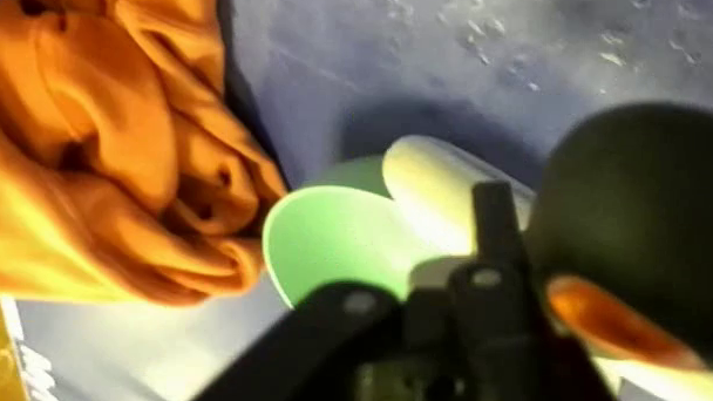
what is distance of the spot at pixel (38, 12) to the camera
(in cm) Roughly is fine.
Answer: approximately 51 centimetres
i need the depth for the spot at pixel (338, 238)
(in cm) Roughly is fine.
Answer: approximately 55 centimetres
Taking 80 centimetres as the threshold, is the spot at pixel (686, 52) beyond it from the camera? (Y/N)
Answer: N
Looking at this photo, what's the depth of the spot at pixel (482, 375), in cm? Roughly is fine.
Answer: approximately 10 centimetres
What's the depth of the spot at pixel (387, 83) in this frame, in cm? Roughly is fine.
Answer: approximately 48 centimetres
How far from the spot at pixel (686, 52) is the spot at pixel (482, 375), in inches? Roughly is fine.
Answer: approximately 12 inches
